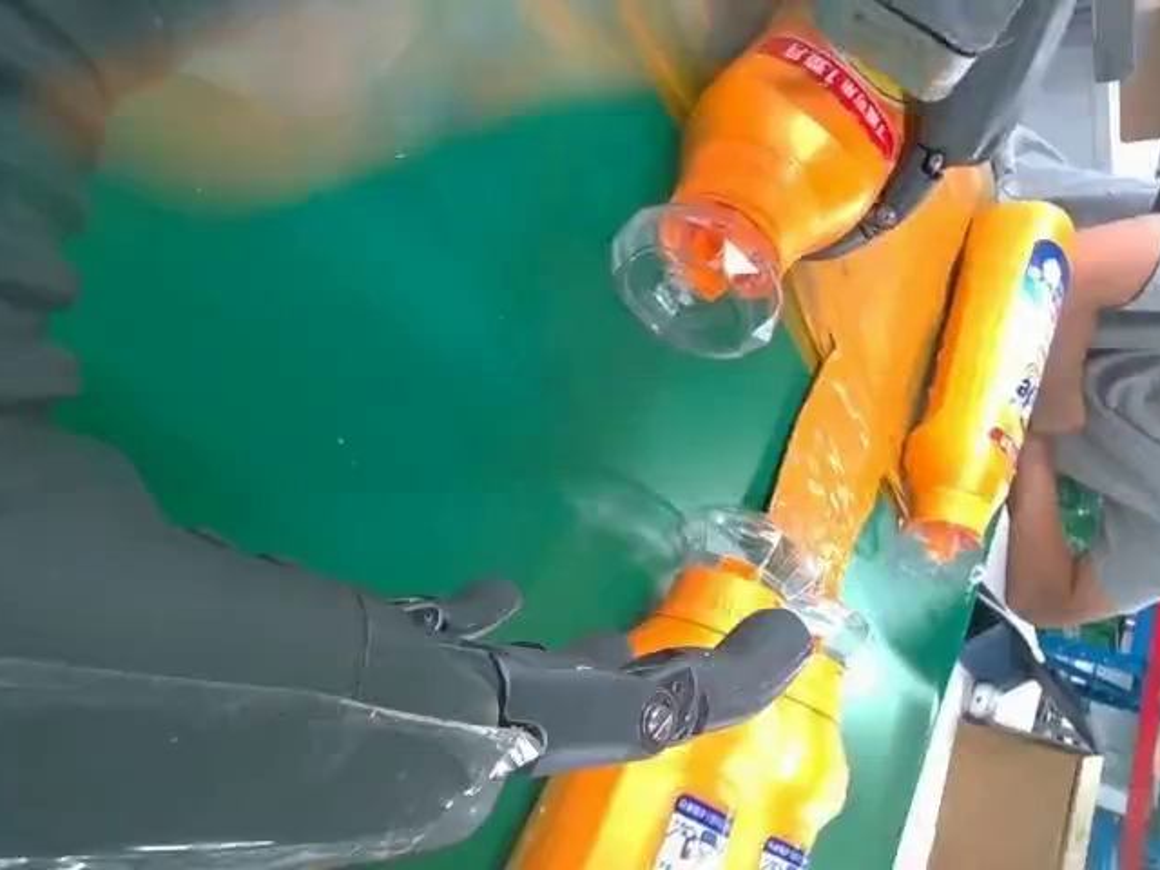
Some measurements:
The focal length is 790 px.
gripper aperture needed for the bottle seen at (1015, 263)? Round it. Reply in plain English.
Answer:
My estimate is 7 centimetres.
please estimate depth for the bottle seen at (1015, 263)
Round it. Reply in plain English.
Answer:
56 centimetres.
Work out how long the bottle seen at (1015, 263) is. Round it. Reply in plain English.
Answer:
Roughly 29 centimetres.
